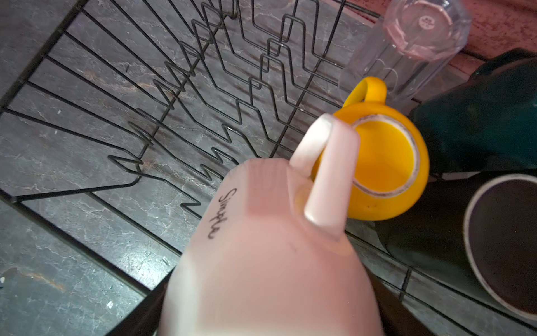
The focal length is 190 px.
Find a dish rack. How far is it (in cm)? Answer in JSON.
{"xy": [159, 91], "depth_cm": 27.5}
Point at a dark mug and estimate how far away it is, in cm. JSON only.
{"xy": [465, 236], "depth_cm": 11.6}
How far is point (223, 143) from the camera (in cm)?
25.6
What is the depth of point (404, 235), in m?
0.17
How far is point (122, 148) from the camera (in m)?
0.26
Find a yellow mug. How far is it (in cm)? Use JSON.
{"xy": [392, 165], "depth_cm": 12.5}
